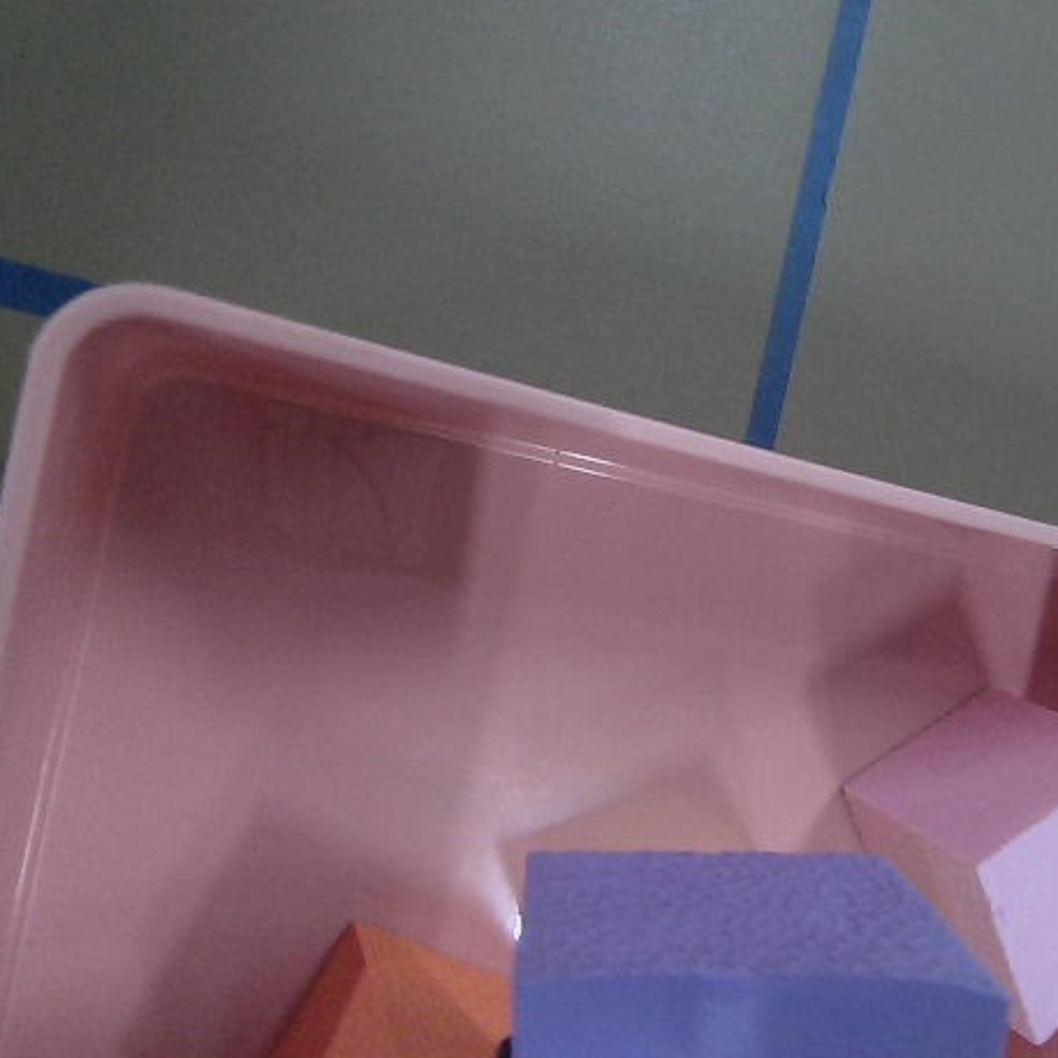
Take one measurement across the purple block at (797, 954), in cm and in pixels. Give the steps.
Actual size ≈ 5.1 cm
Edge pixels: (519, 954), (971, 954)
Size in the image = 971 - 519 = 452 px
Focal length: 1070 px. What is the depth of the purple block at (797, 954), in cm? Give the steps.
Depth = focal length · actual size / size in the image = 1070 · 5.1 / 452 = 12.1 cm
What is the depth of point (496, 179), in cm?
26.8
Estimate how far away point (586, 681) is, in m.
0.29
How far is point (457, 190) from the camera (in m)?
0.27
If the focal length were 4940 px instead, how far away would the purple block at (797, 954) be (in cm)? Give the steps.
Depth = focal length · actual size / size in the image = 4940 · 5.1 / 452 = 55.7 cm
